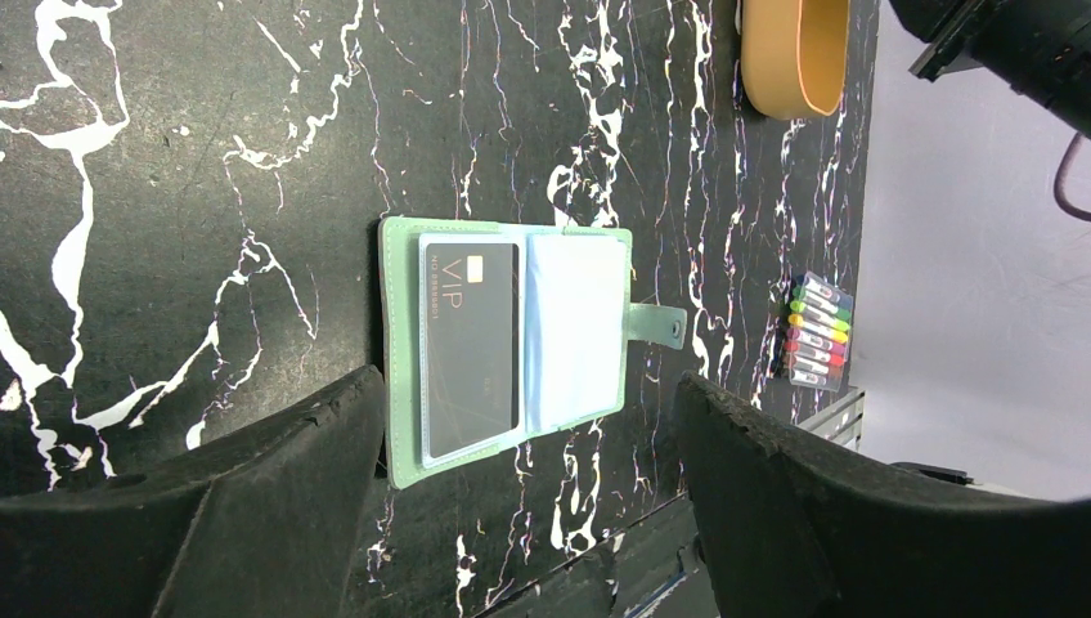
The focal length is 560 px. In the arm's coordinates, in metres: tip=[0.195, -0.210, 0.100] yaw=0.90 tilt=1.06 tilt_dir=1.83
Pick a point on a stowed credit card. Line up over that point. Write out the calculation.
Stowed credit card: at (471, 269)
Where the gripper would land: (362, 344)
Gap right in the image ≈ 0.044 m
Gap up in the image ≈ 0.028 m
Image right, in the arm's axes = (cos(yaw), sin(yaw)) = (cos(0.90), sin(0.90)) = (0.622, 0.783)
Image up, in the arm's axes = (-sin(yaw), cos(yaw)) = (-0.783, 0.622)
Move = gap right * image right + gap up * image up = 0.044 * (0.622, 0.783) + 0.028 * (-0.783, 0.622) = (0.005, 0.052) m
Target = tip + move = (0.195, -0.210) + (0.005, 0.052) = (0.200, -0.158) m
Length of the move = sqrt(0.005^2 + 0.052^2) = 0.052 m
Already lined up (within 0.02 m)? 0.052 >= 0.02, so no
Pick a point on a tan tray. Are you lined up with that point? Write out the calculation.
Tan tray: at (793, 28)
Where the gripper would land: (362, 344)
Gap right in the image ≈ 0.283 m
Gap up in the image ≈ 0.182 m
Image right, in the arm's axes = (cos(yaw), sin(yaw)) = (cos(0.90), sin(0.90)) = (0.622, 0.783)
Image up, in the arm's axes = (-sin(yaw), cos(yaw)) = (-0.783, 0.622)
Move = gap right * image right + gap up * image up = 0.283 * (0.622, 0.783) + 0.182 * (-0.783, 0.622) = (0.034, 0.335) m
Target = tip + move = (0.195, -0.210) + (0.034, 0.335) = (0.229, 0.125) m
Length of the move = sqrt(0.034^2 + 0.335^2) = 0.337 m
Lined up (within 0.02 m)? 0.337 >= 0.02, so no
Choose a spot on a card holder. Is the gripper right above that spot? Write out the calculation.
Card holder: at (584, 321)
Where the gripper would land: (362, 344)
Gap right in the image ≈ 0.121 m
Gap up in the image ≈ 0.000 m
Image right, in the arm's axes = (cos(yaw), sin(yaw)) = (cos(0.90), sin(0.90)) = (0.622, 0.783)
Image up, in the arm's axes = (-sin(yaw), cos(yaw)) = (-0.783, 0.622)
Move = gap right * image right + gap up * image up = 0.121 * (0.622, 0.783) + 0.000 * (-0.783, 0.622) = (0.075, 0.095) m
Target = tip + move = (0.195, -0.210) + (0.075, 0.095) = (0.270, -0.115) m
Length of the move = sqrt(0.075^2 + 0.095^2) = 0.121 m
Lined up (within 0.02 m)? 0.121 >= 0.02, so no
